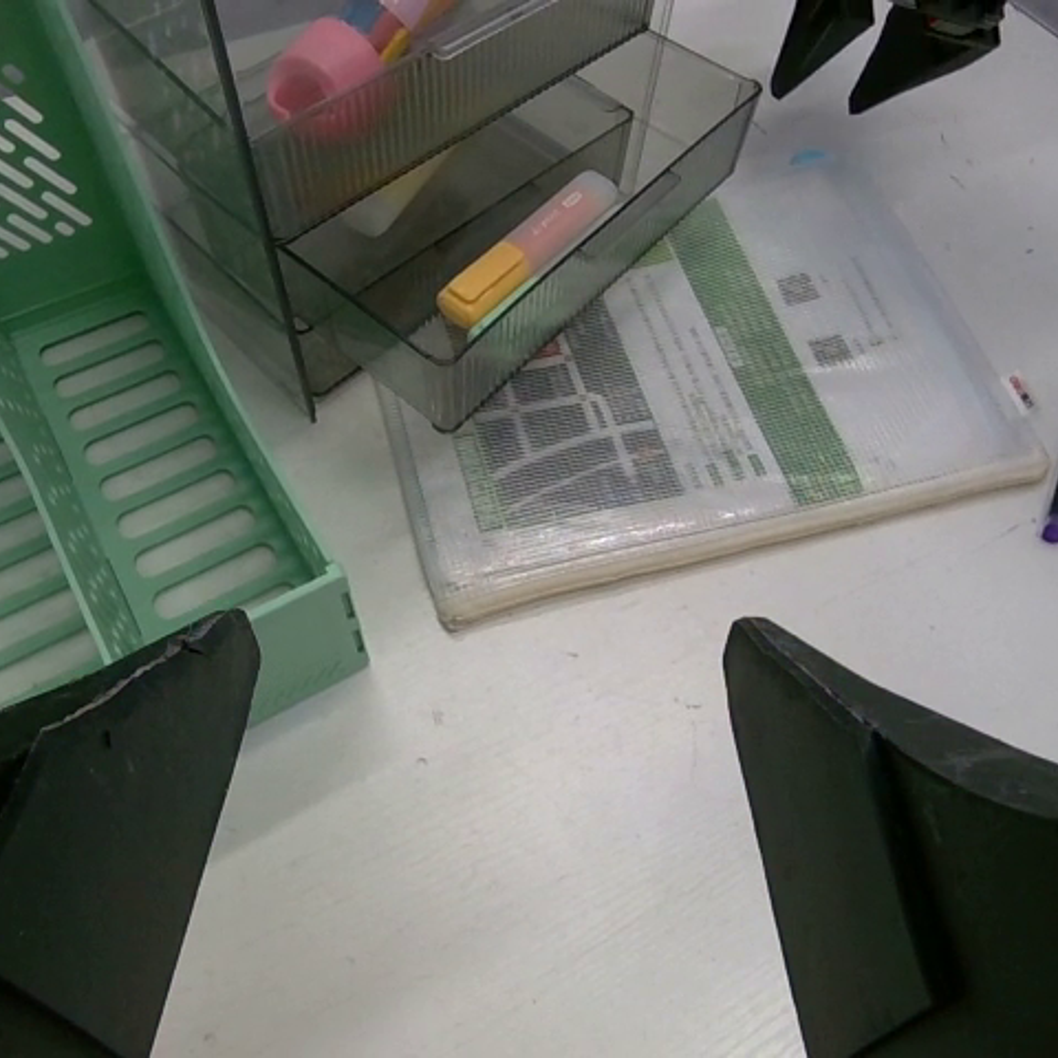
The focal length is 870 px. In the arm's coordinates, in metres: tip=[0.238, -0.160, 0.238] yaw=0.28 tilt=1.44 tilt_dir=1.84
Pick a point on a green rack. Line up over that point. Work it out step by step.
Green rack: pixel (56, 318)
Going straight down, the gripper lands at: (464, 877)
Error right in the picture ~ -0.224 m
Error up in the picture ~ 0.269 m
Picture right, in the arm's axes = (cos(yaw), sin(yaw)) = (cos(0.28), sin(0.28)) = (0.961, 0.276)
Picture up, in the arm's axes = (-sin(yaw), cos(yaw)) = (-0.276, 0.961)
Move = error right * picture right + error up * picture up = -0.224 * (0.961, 0.276) + 0.269 * (-0.276, 0.961) = (-0.290, 0.197) m
Target = tip + move = (0.238, -0.160) + (-0.290, 0.197) = (-0.052, 0.037) m
Length of the move = sqrt((-0.290)**2 + 0.197**2) = 0.351 m
Lined up to begin with (within 0.02 m)? 0.351 >= 0.02, so no
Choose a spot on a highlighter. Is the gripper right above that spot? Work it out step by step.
Highlighter: pixel (565, 219)
Going straight down, the gripper lands at: (464, 877)
Error right in the picture ~ 0.038 m
Error up in the picture ~ 0.288 m
Picture right, in the arm's axes = (cos(yaw), sin(yaw)) = (cos(0.28), sin(0.28)) = (0.961, 0.276)
Picture up, in the arm's axes = (-sin(yaw), cos(yaw)) = (-0.276, 0.961)
Move = error right * picture right + error up * picture up = 0.038 * (0.961, 0.276) + 0.288 * (-0.276, 0.961) = (-0.043, 0.287) m
Target = tip + move = (0.238, -0.160) + (-0.043, 0.287) = (0.195, 0.127) m
Length of the move = sqrt((-0.043)**2 + 0.287**2) = 0.290 m
Lined up (within 0.02 m)? 0.290 >= 0.02, so no
